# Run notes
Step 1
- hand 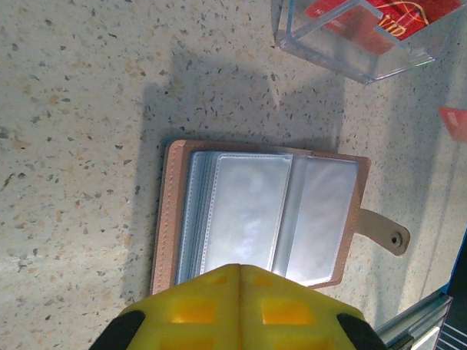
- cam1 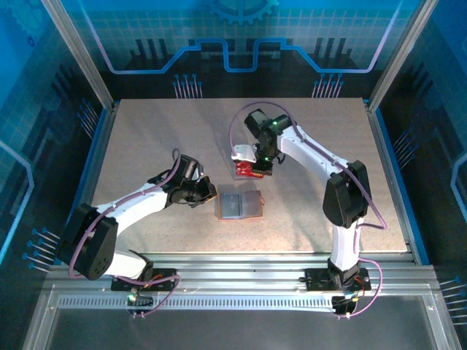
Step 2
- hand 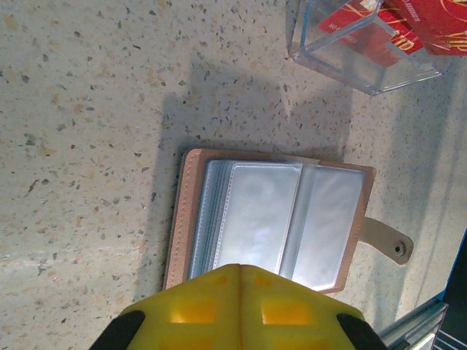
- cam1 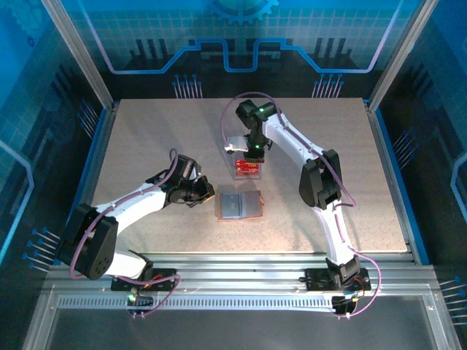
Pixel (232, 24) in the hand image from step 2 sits 14 centimeters from the camera.
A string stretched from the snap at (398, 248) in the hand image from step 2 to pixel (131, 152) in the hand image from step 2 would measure 19 centimeters.
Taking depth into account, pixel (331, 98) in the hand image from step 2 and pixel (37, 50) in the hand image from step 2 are 17 centimeters apart.
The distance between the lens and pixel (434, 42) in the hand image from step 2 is 17 centimeters.
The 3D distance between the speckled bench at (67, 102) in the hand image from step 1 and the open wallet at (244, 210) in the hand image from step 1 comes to 10 centimeters.
